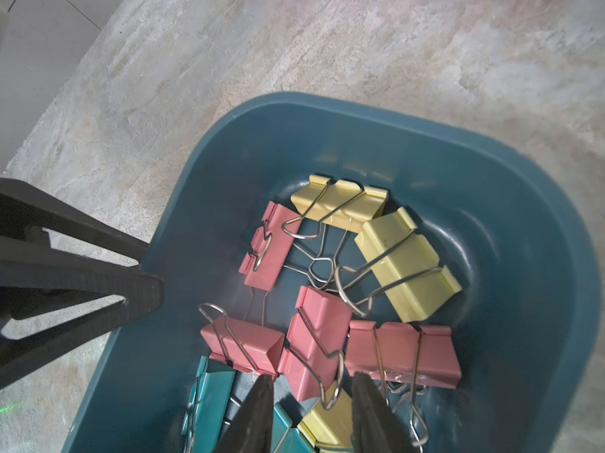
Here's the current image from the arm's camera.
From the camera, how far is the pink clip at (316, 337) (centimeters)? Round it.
13
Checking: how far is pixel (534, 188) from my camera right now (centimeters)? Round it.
7
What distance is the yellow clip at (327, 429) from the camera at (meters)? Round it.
0.12
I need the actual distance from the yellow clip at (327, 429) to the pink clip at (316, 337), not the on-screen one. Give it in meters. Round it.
0.04
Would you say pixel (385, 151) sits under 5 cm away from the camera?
No.
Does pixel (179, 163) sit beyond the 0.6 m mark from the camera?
No.
